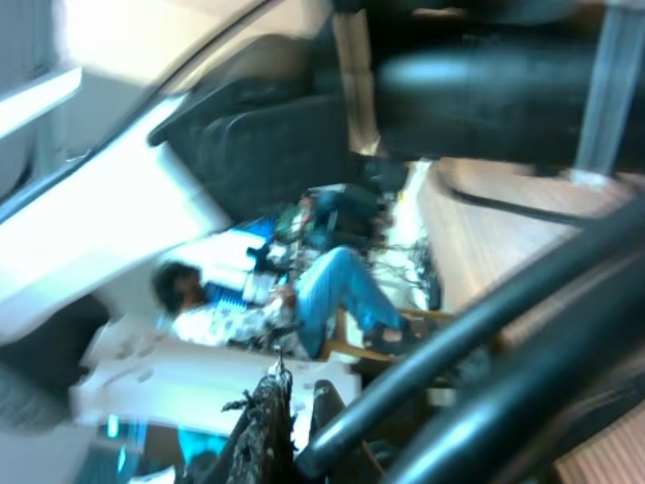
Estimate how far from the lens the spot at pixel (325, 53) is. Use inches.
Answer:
About 6.4 in from the camera.
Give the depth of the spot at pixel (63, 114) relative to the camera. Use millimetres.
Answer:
It's roughly 3044 mm from the lens.
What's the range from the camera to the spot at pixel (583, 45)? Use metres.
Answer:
It's roughly 0.138 m from the lens.
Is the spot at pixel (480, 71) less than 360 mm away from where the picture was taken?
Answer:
yep
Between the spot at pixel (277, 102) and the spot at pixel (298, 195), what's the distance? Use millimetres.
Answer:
Somewhere around 37 mm.
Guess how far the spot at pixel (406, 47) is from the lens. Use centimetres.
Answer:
16.3 cm or so.
